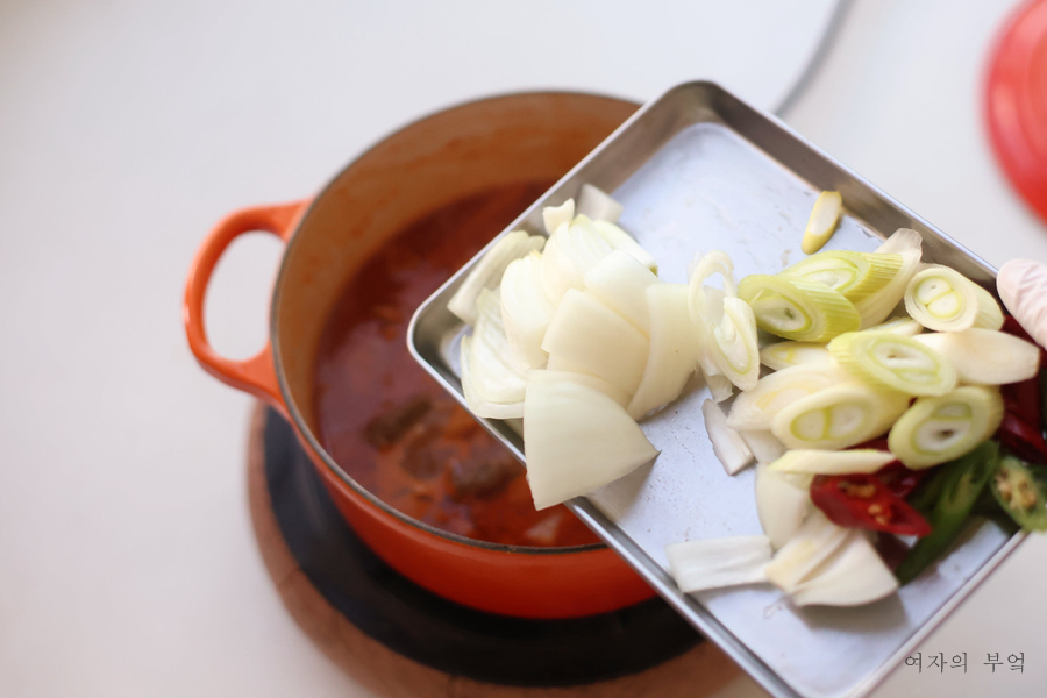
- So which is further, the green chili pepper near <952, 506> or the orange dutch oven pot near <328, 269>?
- The orange dutch oven pot
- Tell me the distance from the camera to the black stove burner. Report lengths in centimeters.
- ~47.2 centimetres
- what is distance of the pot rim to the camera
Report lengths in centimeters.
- ~43.4 centimetres
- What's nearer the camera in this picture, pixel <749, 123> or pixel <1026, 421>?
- Pixel <1026, 421>
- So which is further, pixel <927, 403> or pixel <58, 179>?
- Pixel <58, 179>
